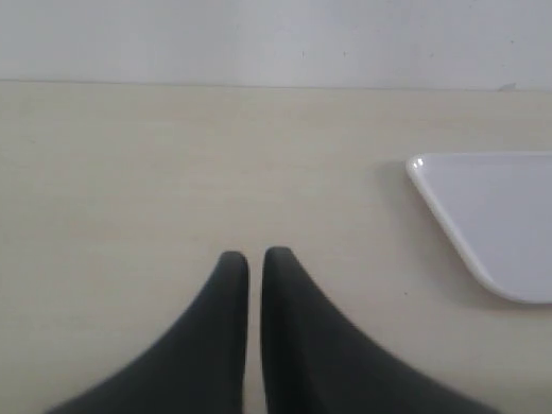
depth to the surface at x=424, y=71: 26.7 inches
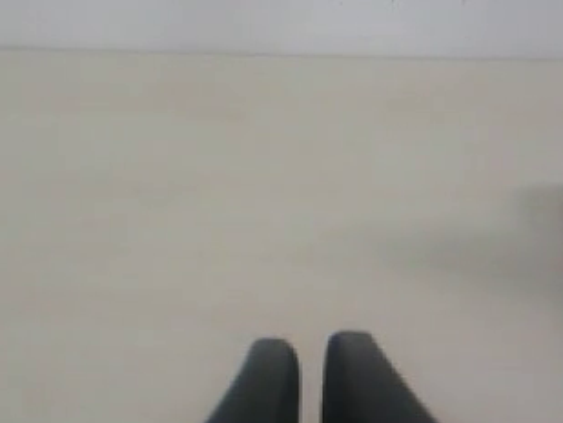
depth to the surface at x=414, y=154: 21.7 inches
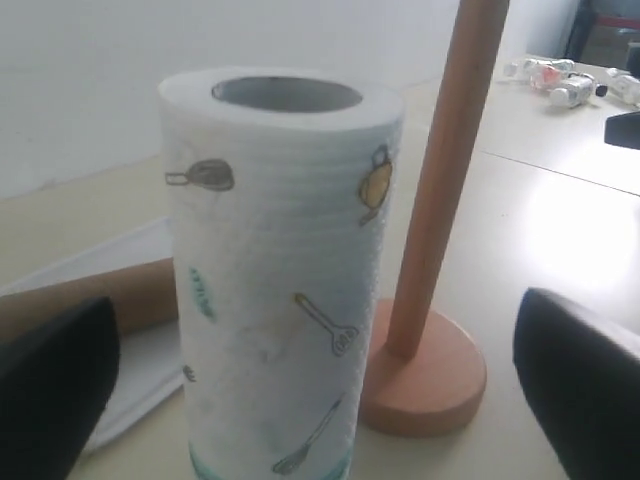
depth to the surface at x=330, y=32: 36.6 inches
